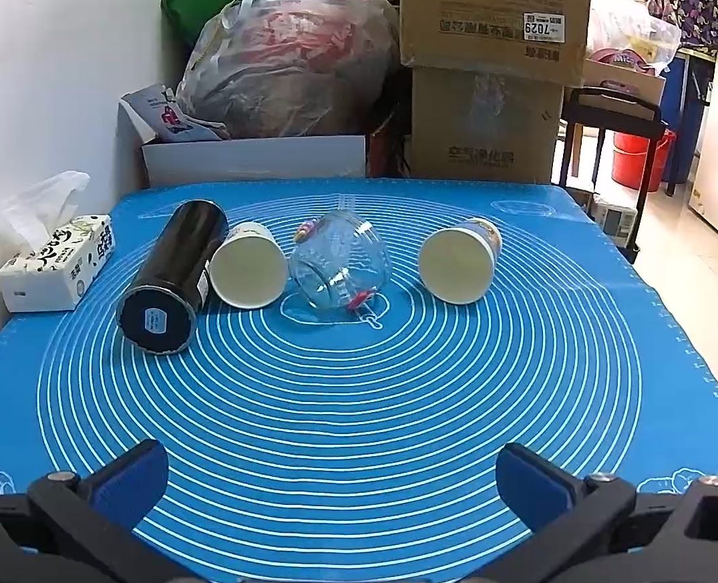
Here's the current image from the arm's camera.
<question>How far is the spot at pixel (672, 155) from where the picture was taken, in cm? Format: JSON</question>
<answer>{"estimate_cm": 210.0}</answer>
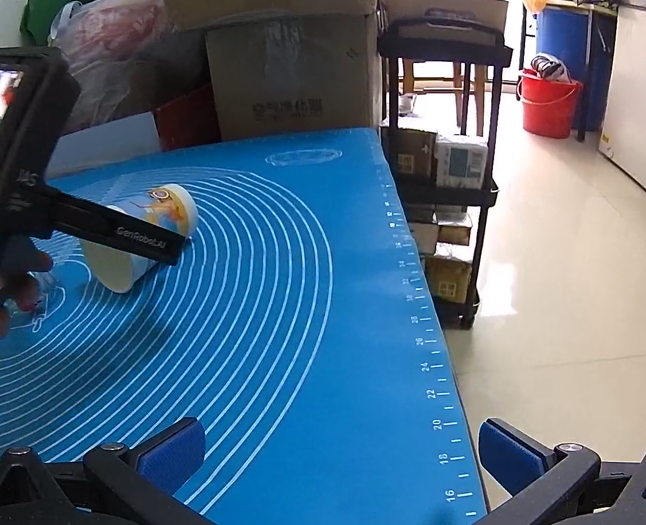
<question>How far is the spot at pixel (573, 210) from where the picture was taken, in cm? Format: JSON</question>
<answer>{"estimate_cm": 132.0}</answer>
